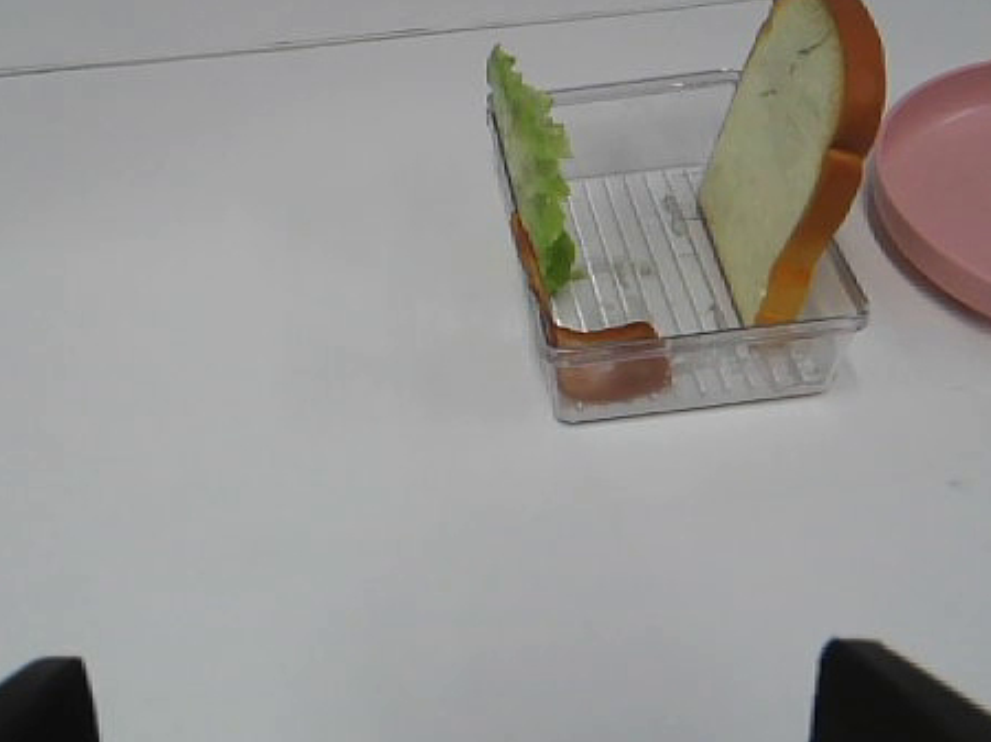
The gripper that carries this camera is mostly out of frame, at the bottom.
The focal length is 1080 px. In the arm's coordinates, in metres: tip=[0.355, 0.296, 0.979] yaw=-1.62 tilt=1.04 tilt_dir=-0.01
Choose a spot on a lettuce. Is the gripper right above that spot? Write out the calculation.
Lettuce: at (531, 139)
Where the gripper would land: below the picture
Gap right in the picture ≈ 0.032 m
Gap up in the picture ≈ 0.352 m
Picture right, in the arm's axes = (cos(yaw), sin(yaw)) = (cos(-1.62), sin(-1.62)) = (-0.049, -0.999)
Picture up, in the arm's axes = (-sin(yaw), cos(yaw)) = (0.999, -0.049)
Move = gap right × picture right + gap up × picture up = 0.032 × (-0.049, -0.999) + 0.352 × (0.999, -0.049) = (0.350, -0.049) m
New position = tip + move = (0.355, 0.296) + (0.350, -0.049) = (0.705, 0.247) m
Length of the move = √(0.350² + (-0.049)²) = 0.353 m
Lined up (within 0.02 m)? 0.353 ≥ 0.02, so no
